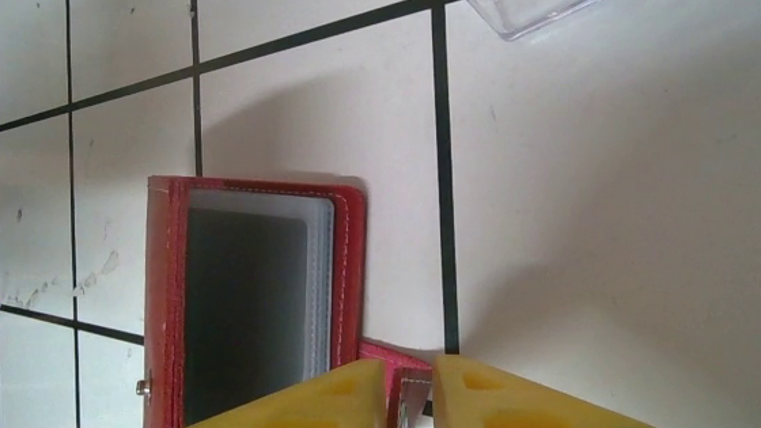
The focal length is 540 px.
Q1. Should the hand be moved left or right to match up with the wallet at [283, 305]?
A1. left

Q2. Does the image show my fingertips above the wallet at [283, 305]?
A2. no

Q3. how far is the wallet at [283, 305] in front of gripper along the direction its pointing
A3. approximately 4.0 centimeters

